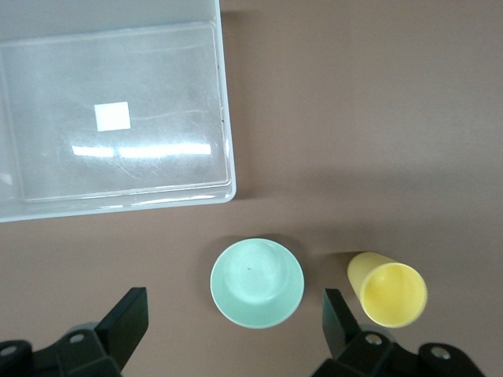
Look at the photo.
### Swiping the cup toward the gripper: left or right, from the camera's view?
left

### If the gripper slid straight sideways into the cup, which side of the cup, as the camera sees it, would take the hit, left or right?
left

